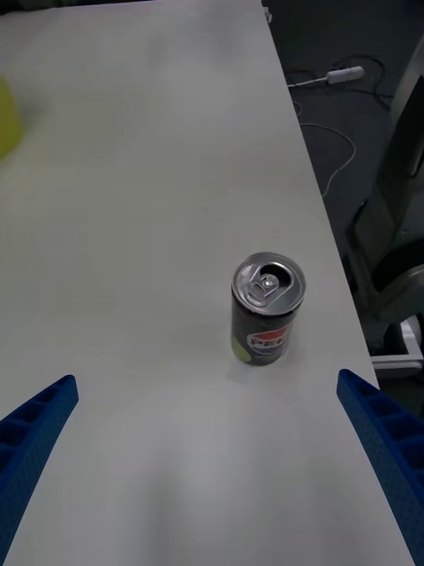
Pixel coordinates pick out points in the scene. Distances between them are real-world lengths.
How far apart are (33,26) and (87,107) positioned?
379 millimetres

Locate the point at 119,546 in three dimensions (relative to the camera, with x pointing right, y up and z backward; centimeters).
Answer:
(-6.5, -18.7, -24.6)

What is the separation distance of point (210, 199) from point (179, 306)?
15.8cm

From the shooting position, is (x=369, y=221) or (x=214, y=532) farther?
(x=369, y=221)

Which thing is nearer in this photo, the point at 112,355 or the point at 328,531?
the point at 328,531

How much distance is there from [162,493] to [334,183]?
5.253ft

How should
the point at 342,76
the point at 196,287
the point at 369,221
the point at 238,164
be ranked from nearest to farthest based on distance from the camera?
the point at 196,287, the point at 238,164, the point at 369,221, the point at 342,76

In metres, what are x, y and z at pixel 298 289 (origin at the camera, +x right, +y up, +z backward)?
(0.061, -0.003, -0.243)

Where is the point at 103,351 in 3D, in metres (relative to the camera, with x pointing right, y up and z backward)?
(-0.102, -0.063, -0.330)

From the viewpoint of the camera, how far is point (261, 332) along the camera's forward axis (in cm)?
25.3

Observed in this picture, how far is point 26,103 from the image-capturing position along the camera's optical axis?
588mm

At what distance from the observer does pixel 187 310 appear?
35.1 cm

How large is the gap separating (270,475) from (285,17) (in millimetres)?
3163

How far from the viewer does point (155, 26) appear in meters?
0.725

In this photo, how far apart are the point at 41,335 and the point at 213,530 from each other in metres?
0.233

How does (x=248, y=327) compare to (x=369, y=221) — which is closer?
(x=248, y=327)

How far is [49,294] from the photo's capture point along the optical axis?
1.213 feet

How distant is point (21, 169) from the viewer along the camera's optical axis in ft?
1.609

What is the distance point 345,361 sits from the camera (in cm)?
31.4

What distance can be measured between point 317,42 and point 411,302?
247.0cm

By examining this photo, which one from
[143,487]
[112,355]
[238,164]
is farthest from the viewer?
[238,164]

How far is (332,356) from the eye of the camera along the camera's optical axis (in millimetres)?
317

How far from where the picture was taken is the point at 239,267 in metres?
0.254
